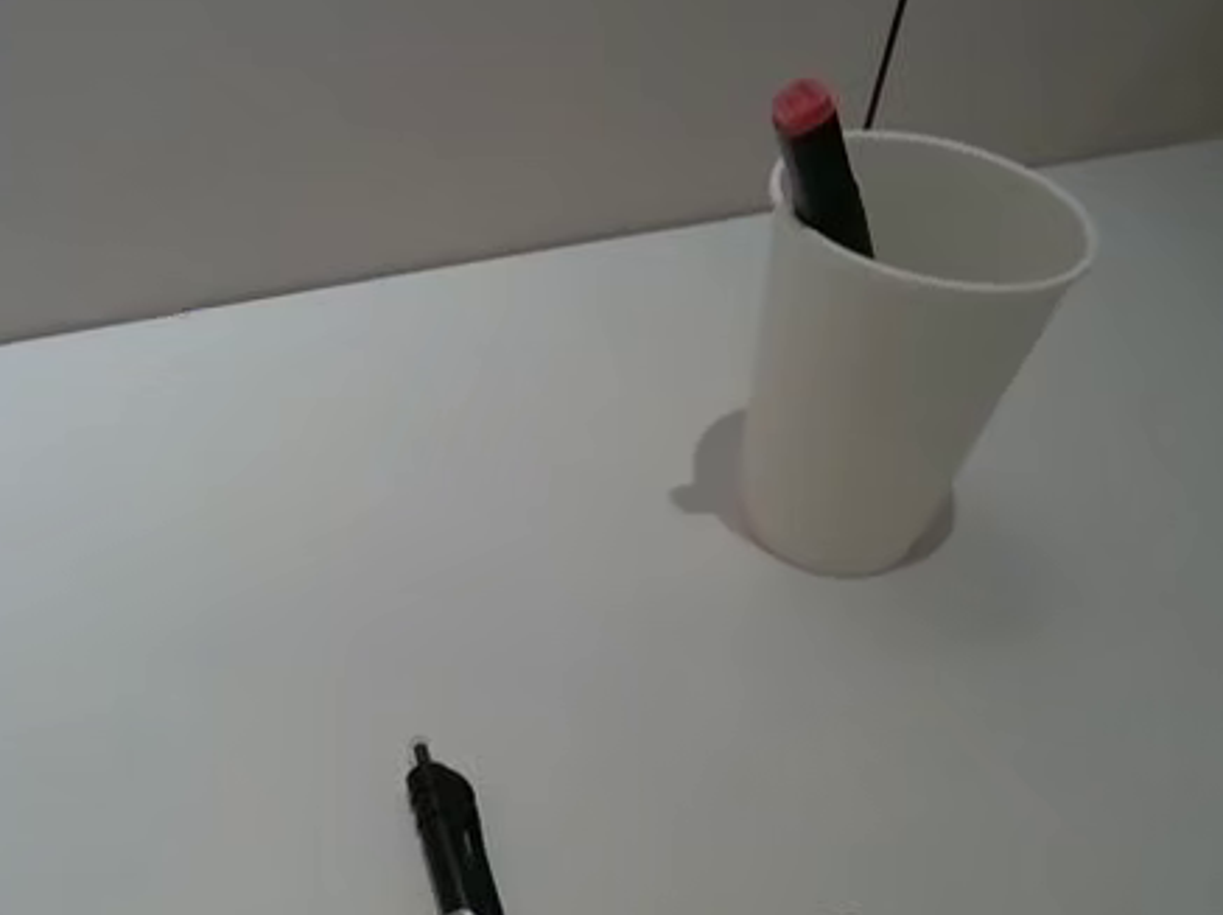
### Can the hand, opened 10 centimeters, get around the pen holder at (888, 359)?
yes

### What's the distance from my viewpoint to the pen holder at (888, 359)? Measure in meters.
It's about 0.294 meters away.

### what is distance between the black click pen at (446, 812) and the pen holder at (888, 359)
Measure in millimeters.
Roughly 167 millimeters.

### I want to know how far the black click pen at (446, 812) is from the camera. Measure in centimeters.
That's 28.5 centimeters.

